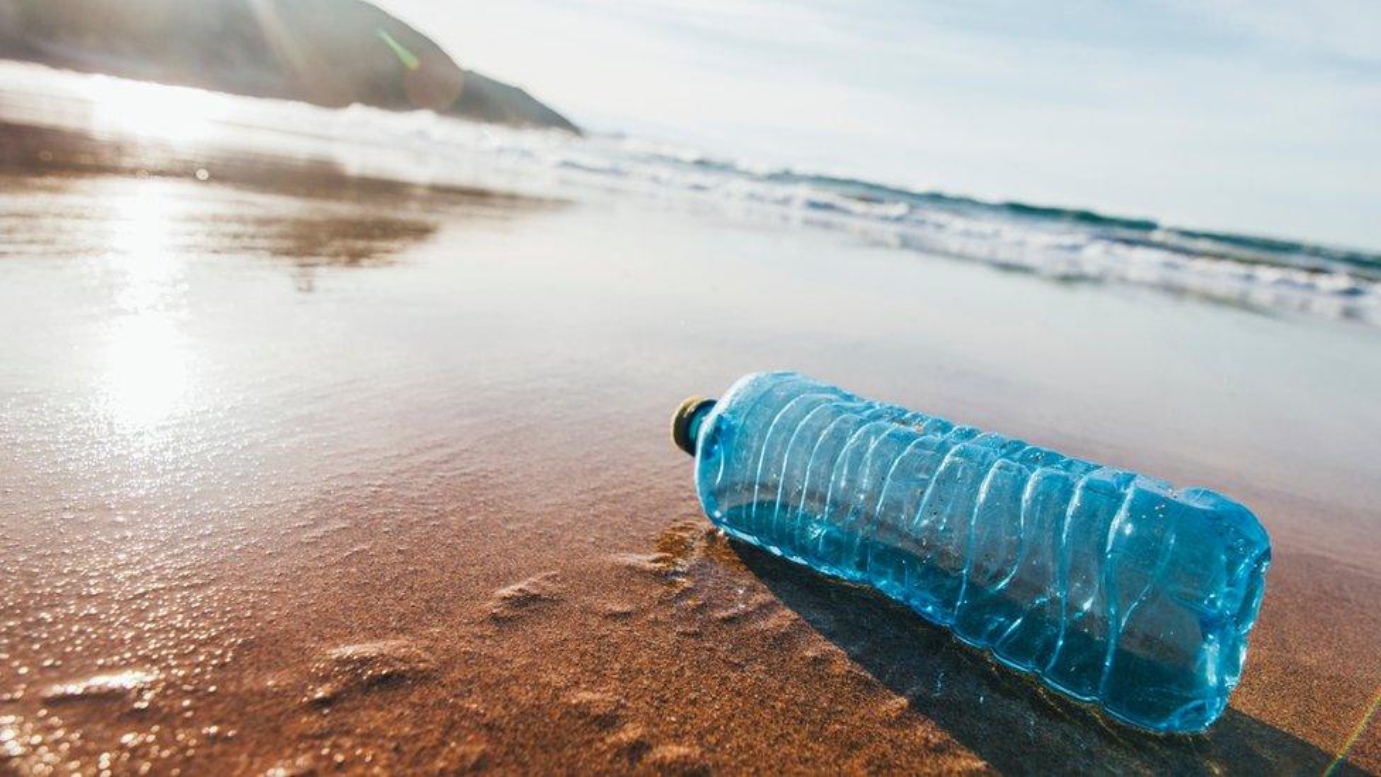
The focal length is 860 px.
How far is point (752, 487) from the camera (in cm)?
44.5
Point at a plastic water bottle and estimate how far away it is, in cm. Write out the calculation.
Location: (995, 542)
Endpoints: (677, 419), (1245, 640)
Apparent size = sqrt((1245 - 677)^2 + (640 - 419)^2) = 609 px
Actual size ≈ 27.0 cm
Depth = focal length * actual size / apparent size = 860 * 27.0 / 609 = 38.1 cm
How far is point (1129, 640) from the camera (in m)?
0.34
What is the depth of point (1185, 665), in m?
0.33
